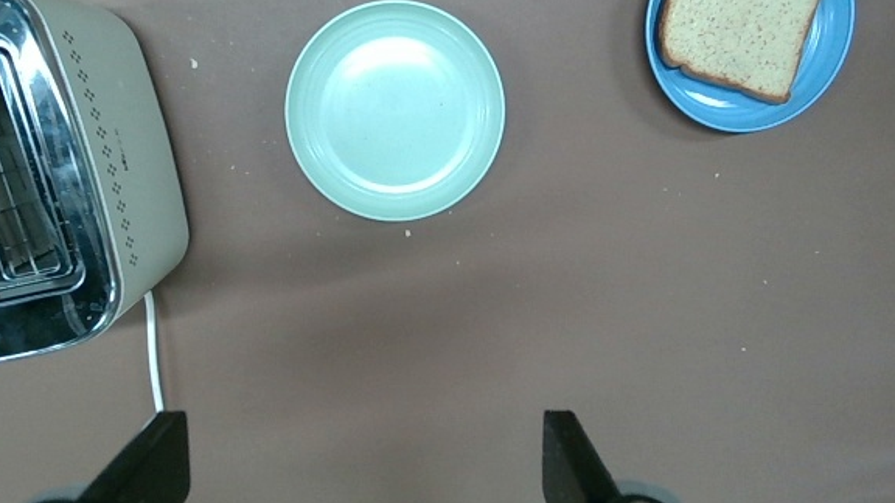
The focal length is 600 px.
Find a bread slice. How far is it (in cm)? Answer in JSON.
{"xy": [734, 19], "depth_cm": 55.1}
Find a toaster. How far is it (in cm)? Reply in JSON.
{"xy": [30, 81], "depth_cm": 37.2}
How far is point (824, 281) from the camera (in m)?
0.625
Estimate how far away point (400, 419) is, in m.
0.625
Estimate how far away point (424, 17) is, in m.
0.541
